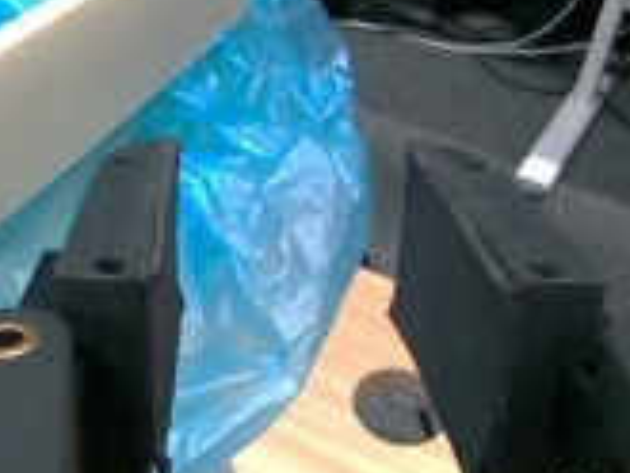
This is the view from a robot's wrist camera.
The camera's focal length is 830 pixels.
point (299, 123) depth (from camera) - 20.9 centimeters
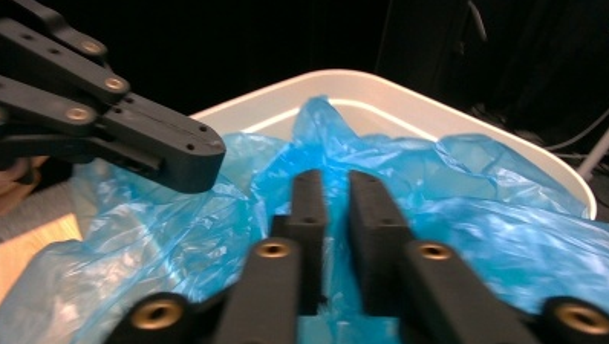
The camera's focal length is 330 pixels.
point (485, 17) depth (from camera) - 140.4 centimeters
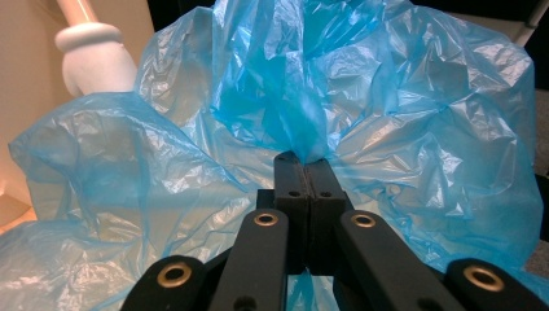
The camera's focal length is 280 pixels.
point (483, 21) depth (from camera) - 140.6 centimeters
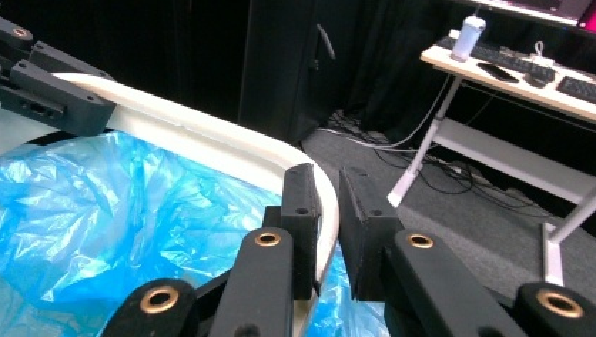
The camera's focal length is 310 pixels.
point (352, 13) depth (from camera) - 162.7 centimeters
